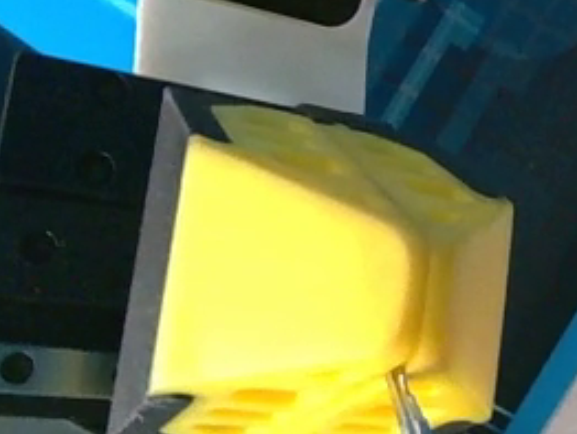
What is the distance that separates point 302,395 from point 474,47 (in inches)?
26.10

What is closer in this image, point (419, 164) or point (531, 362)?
point (419, 164)

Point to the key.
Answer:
(412, 413)

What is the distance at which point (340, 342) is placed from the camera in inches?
3.97

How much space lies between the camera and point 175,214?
0.116m

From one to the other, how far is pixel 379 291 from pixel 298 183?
17 mm

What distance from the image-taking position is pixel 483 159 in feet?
2.460

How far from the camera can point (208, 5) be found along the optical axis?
17.6 centimetres

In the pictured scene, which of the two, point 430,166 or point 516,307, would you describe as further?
point 516,307

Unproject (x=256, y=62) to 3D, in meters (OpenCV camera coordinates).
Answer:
(-0.006, -0.032, 0.183)

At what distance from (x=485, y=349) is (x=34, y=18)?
65.0cm

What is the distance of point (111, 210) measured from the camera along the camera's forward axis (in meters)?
0.170

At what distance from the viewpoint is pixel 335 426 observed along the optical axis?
0.132 meters

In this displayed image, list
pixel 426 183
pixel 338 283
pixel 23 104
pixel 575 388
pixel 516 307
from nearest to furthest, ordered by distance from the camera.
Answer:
1. pixel 338 283
2. pixel 426 183
3. pixel 23 104
4. pixel 575 388
5. pixel 516 307

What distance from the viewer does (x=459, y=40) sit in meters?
0.732

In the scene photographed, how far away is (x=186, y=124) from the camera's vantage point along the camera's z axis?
123 mm

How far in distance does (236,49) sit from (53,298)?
0.198ft

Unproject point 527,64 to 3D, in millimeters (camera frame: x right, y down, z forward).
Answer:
(211, -135, 738)
